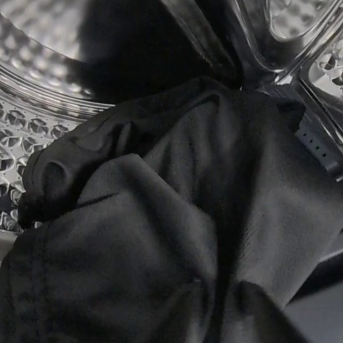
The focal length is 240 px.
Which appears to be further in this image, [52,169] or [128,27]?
[128,27]

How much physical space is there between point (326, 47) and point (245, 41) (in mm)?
108

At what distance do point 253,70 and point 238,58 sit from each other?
0.030 metres

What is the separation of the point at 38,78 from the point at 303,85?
0.323m

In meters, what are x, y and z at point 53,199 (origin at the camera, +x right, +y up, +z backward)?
(-0.087, -0.021, -0.172)

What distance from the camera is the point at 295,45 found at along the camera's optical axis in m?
0.257

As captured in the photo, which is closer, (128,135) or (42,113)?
(128,135)

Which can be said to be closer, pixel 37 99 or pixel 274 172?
pixel 274 172

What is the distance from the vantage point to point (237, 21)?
0.715 ft

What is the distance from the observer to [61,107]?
281mm

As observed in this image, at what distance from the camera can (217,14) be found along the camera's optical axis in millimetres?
209

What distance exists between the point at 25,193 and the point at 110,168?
11.5cm

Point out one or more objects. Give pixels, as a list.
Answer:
- black garment (162,200)

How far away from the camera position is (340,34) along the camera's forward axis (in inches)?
8.53

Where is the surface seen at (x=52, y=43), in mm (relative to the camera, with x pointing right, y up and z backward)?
(-127, 128, -221)

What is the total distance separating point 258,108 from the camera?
4.80 inches

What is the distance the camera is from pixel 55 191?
0.558ft

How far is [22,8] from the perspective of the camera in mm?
181
